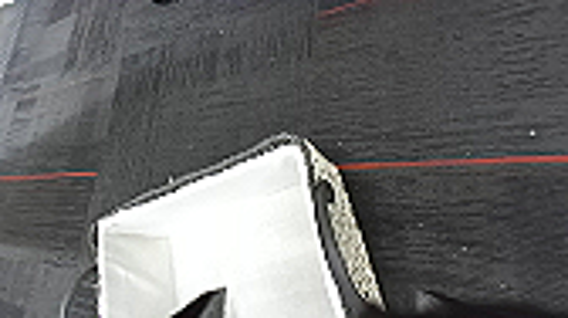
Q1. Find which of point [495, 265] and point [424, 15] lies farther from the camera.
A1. point [424, 15]

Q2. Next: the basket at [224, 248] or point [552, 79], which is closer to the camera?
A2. point [552, 79]

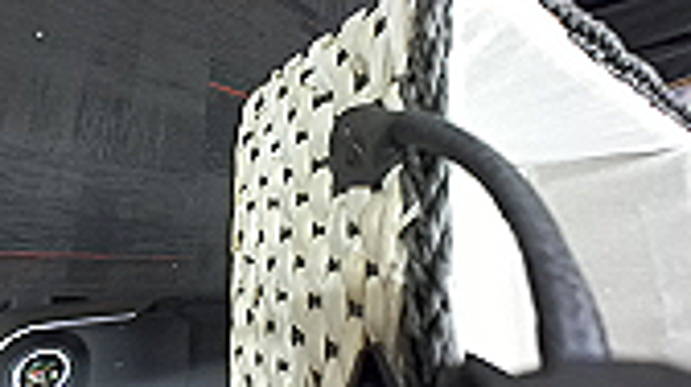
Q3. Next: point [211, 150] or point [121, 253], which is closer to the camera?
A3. point [121, 253]

